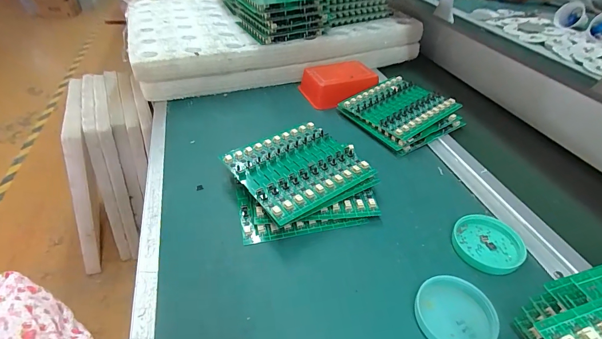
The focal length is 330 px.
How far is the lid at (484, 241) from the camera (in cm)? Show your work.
Opposite edges: (452, 246), (525, 246)
Physical size ≈ 7.6 cm
Apparent size = 525 - 452 = 73 px
Depth = focal length · physical size / apparent size = 330 · 7.6 / 73 = 34.4 cm
